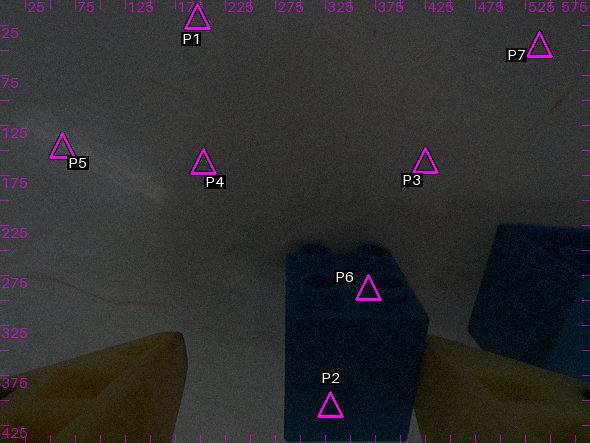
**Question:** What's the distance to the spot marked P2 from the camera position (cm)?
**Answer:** 8.6 cm.

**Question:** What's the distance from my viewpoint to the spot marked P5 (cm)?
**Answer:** 9.4 cm.

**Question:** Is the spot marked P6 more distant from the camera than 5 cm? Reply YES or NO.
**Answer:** YES.

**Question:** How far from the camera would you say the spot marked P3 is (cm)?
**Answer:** 9.7 cm.

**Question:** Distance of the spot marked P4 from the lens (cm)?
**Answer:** 9.6 cm.

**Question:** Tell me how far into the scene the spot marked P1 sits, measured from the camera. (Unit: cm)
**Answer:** 8.4 cm.

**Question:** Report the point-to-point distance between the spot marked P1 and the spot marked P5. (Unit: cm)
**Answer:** 4.8 cm.

